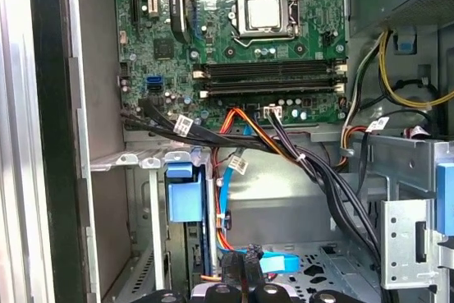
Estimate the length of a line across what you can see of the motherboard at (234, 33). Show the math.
Real span ~ 24.4 cm
Opposite edges: (118, 33), (345, 33)
Span in pixels = 345 - 118 = 227 px
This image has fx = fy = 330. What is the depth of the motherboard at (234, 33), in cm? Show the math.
Distance from the camera = focal length * real span / span in pixels = 330 * 24.4 / 227 = 35.5 cm
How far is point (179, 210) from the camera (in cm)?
21.9
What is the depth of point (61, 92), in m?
0.20
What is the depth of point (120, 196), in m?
0.34
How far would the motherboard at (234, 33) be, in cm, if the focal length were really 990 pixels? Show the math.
Distance from the camera = focal length * real span / span in pixels = 990 * 24.4 / 227 = 106.4 cm
